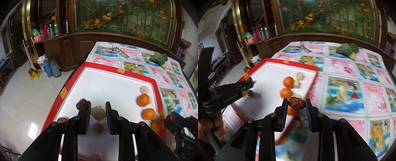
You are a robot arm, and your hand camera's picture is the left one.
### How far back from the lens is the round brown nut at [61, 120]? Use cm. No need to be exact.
It's about 12 cm away.

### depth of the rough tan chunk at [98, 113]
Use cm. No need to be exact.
The rough tan chunk at [98, 113] sits about 11 cm away.

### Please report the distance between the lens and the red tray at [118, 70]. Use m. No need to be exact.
0.23 m, roughly.

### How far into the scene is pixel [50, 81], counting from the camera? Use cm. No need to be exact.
Looks like 123 cm.

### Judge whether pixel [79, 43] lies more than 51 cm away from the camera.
Yes.

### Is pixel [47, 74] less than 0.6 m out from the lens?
No.

